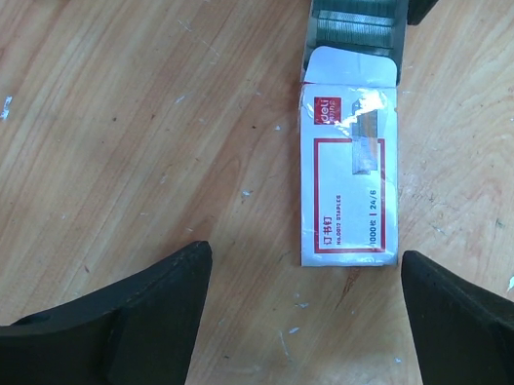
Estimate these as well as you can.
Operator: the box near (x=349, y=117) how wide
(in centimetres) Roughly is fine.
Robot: The box near (x=349, y=117): about 4 centimetres.
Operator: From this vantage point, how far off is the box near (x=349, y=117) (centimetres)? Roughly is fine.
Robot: About 14 centimetres.
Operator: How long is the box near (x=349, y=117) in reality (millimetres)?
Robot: Around 81 millimetres long.
